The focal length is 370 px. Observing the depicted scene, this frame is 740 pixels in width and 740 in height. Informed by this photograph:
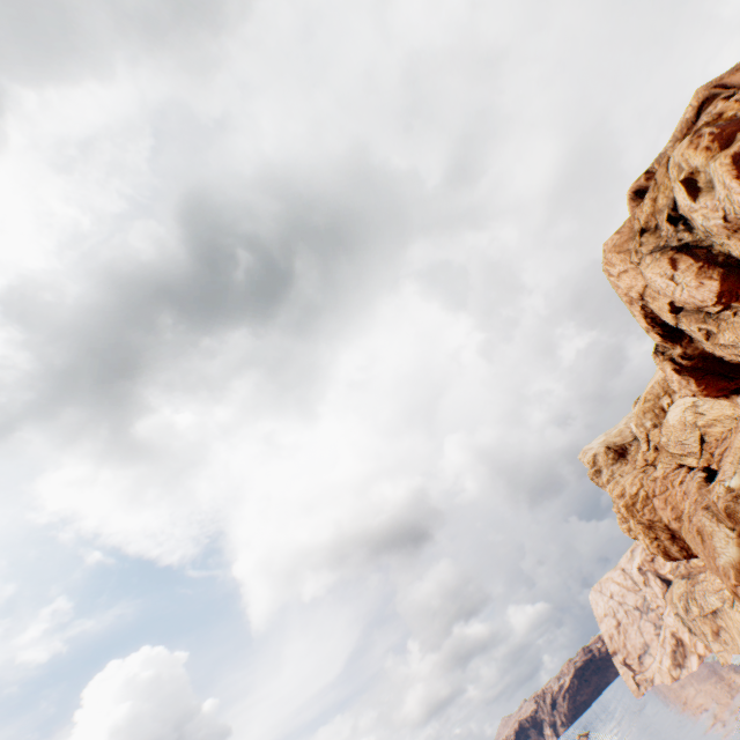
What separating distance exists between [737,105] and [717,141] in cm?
281

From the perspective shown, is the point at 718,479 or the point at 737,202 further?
the point at 718,479

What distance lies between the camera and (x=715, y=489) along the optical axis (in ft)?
71.5

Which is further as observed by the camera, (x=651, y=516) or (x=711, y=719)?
(x=711, y=719)

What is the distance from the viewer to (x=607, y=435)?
253 feet

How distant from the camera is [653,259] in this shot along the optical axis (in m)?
16.6

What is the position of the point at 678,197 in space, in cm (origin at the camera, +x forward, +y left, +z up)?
(1602, -1334, 748)

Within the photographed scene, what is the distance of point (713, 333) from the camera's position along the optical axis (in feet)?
52.6

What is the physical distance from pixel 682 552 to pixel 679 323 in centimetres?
5674

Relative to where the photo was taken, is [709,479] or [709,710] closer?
[709,479]

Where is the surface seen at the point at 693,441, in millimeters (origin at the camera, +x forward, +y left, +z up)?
(54156, -47302, -10408)

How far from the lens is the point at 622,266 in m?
19.8

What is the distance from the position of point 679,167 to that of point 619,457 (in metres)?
68.0

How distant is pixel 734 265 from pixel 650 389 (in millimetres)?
59686

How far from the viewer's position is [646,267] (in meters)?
16.8

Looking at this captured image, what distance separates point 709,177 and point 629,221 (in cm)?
672

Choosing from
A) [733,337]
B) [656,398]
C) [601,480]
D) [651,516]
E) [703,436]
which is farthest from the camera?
[601,480]

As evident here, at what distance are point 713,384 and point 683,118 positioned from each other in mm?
15152

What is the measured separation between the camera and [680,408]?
58062 millimetres

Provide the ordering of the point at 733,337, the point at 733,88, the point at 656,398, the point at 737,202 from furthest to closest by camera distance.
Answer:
the point at 656,398 > the point at 733,88 > the point at 733,337 > the point at 737,202

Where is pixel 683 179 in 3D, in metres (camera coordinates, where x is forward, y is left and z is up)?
(15.77, -13.38, 8.11)

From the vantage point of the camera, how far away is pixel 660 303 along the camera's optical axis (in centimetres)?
1869

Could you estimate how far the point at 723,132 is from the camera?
1529cm
